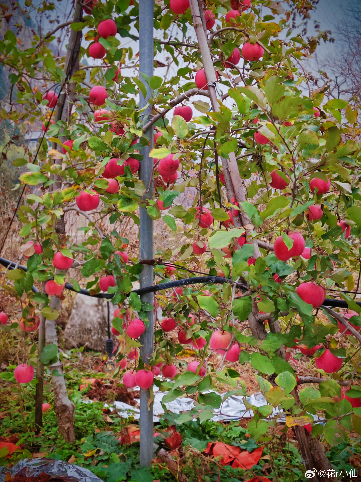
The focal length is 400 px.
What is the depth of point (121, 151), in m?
1.35
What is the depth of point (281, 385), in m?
0.99
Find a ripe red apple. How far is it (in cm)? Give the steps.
Pixel: (285, 250)
Opposite edges: (275, 254), (303, 239)
Size in the image = √((303 − 275)² + (254 − 239)²) = 32 px
True size ≈ 8.3 cm
Depth = focal length × true size ÷ size in the image = 400 × 8.3 ÷ 32 = 103.8 cm
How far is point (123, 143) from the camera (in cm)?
132.8
